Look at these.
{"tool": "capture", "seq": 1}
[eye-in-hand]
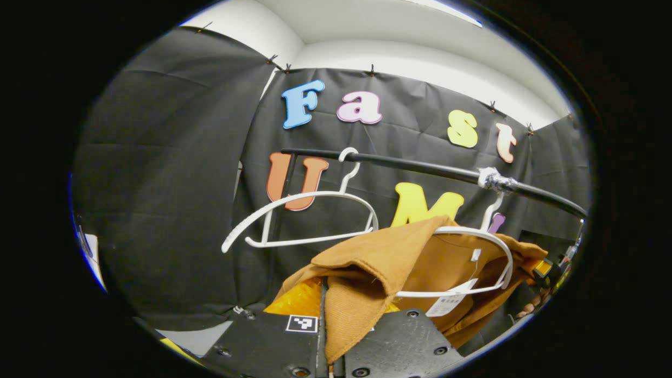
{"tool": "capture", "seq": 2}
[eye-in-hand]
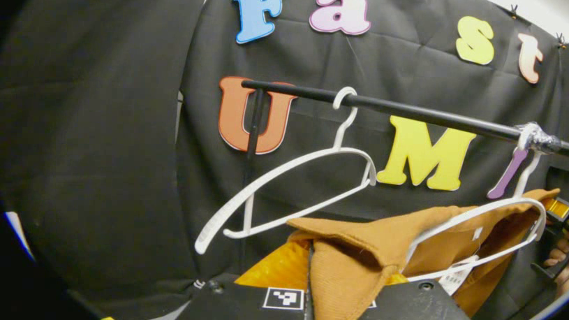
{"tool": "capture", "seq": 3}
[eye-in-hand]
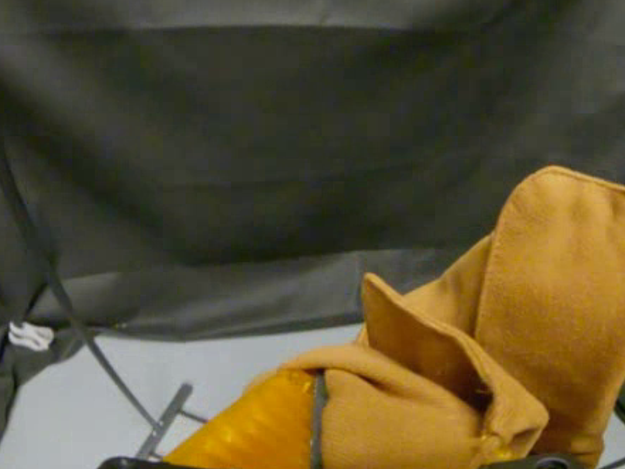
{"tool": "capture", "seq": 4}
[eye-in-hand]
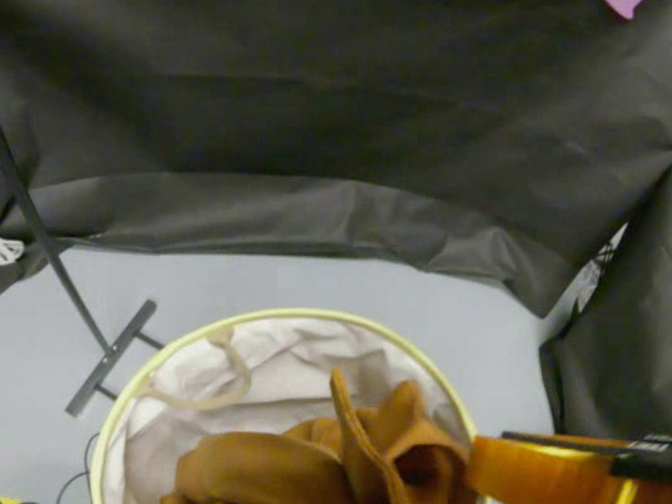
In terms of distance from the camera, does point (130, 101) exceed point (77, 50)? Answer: yes
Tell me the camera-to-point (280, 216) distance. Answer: It's about 794 mm away.
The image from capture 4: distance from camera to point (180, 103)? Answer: 570 mm from the camera.
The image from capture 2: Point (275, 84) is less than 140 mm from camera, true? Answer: no
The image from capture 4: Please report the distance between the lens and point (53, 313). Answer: 712 mm or so.
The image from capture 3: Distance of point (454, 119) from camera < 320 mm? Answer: no
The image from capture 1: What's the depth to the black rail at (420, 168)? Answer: The depth is 214 mm.
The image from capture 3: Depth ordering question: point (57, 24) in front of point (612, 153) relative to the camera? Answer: yes
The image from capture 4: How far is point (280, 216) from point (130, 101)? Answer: Around 381 mm.
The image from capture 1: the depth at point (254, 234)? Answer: It's roughly 798 mm from the lens.
